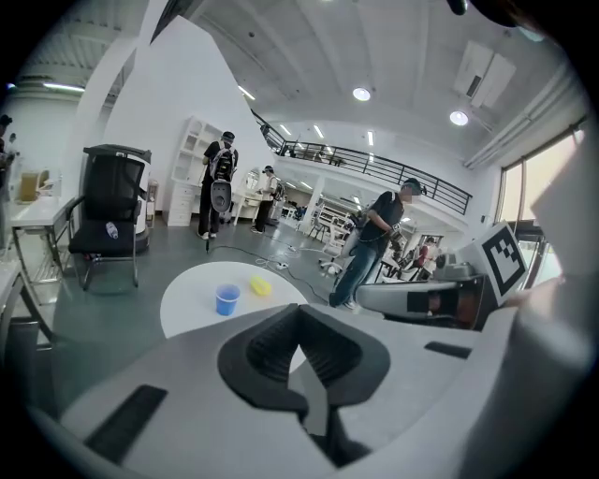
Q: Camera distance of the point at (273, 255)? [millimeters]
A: Maybe 2529 millimeters.
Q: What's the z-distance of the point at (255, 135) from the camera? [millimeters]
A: Depth: 2983 millimeters.
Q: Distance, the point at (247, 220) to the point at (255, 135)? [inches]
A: Around 92.8 inches.
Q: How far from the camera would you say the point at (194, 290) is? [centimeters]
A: It's roughly 37.1 centimeters from the lens.
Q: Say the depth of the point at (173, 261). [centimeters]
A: 128.6 centimeters from the camera.
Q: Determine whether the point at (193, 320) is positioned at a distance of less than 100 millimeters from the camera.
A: No
